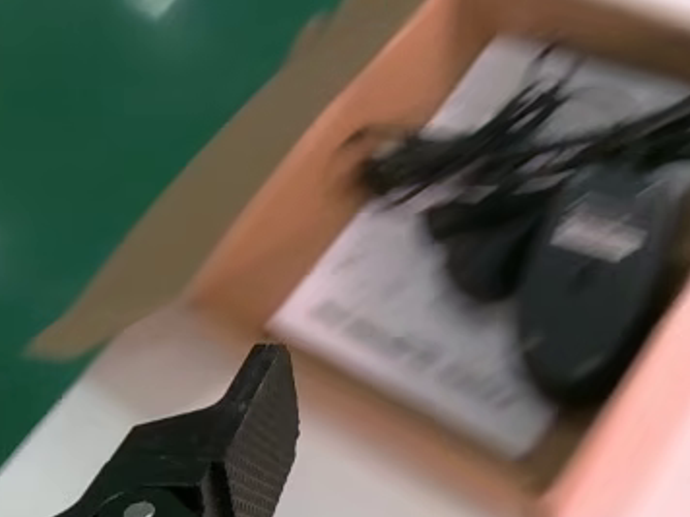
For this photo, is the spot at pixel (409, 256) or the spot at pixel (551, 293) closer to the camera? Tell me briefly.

The spot at pixel (551, 293) is closer.

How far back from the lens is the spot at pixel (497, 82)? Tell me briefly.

Looks like 17.4 inches.

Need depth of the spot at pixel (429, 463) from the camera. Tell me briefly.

Roughly 13.6 inches from the viewpoint.

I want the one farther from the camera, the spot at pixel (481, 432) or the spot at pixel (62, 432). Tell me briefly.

The spot at pixel (62, 432) sits farther back.

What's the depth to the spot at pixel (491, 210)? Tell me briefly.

I'd say 15.4 inches.

